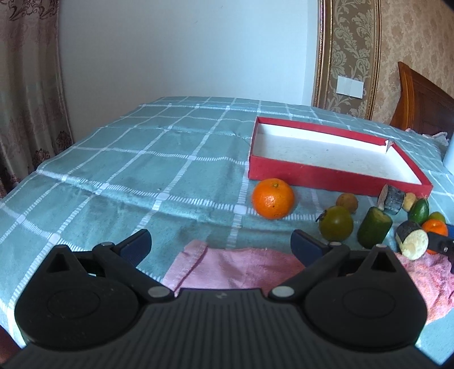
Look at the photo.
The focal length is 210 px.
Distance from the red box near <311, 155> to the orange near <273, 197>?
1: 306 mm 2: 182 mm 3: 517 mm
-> 2
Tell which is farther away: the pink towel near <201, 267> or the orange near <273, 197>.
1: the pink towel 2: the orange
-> 2
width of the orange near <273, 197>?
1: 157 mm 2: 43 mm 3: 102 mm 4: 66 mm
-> 2
